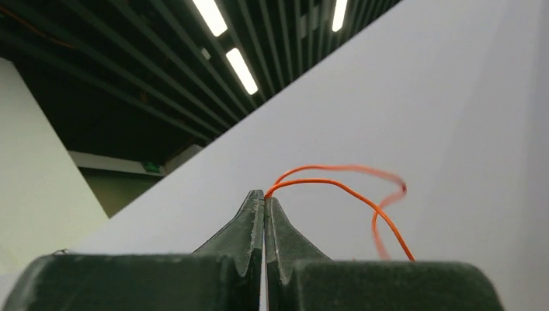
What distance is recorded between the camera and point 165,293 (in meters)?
0.032

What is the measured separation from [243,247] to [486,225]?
0.674 m

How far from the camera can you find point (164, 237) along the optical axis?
66.8 cm

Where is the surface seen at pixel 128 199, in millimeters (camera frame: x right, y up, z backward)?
(-1350, -405, -3050)

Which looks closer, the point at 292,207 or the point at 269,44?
the point at 292,207

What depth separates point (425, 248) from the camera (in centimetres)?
62.6

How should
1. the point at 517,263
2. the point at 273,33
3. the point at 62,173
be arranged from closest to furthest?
the point at 517,263 → the point at 62,173 → the point at 273,33

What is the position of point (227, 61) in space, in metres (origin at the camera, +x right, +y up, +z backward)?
(-0.413, 0.823, -2.950)

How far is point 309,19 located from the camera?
3.379m

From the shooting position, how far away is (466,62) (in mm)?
654

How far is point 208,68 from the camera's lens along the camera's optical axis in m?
2.809

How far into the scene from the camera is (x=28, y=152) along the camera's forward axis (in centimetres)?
122.9

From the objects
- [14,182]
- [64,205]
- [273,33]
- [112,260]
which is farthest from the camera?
[273,33]

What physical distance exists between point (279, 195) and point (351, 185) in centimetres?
14.1

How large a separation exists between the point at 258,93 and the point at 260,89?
0.067m

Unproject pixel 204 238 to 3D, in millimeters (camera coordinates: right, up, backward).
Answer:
(-139, -164, -661)

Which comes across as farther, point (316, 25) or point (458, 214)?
point (316, 25)

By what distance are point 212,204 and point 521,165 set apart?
0.589m

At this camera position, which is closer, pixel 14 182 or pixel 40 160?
pixel 14 182

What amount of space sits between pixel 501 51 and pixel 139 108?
2676 millimetres

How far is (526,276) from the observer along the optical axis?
603 millimetres

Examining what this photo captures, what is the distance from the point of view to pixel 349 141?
66.1 cm

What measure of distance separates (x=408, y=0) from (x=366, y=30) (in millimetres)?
103
